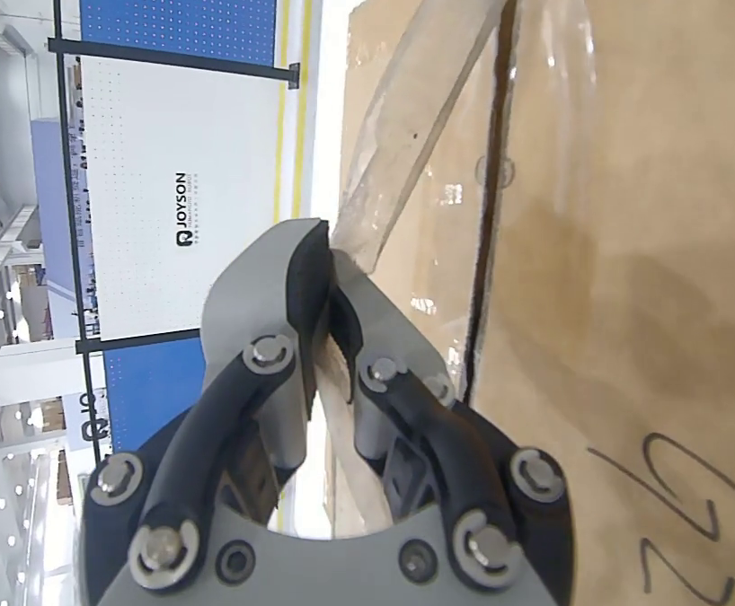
Looking through the camera, the surface at [189, 362] is about 9 feet away.
The camera is separated from the surface at [306, 42] by 7 feet.
The scene depth at the surface at [228, 185] is 8 feet.
Checking the surface at [23, 128] against the surface at [187, 154], the one with less depth is the surface at [187, 154].
The surface at [156, 237] and the surface at [306, 42] sit about 4 feet from each other.
The direct distance between the surface at [187, 154] and the surface at [23, 128] works out to 41 feet.
Seen from the camera, the surface at [99, 179] lies at a depth of 6 feet.
Seen from the camera, the surface at [156, 237] lies at a depth of 7 feet.
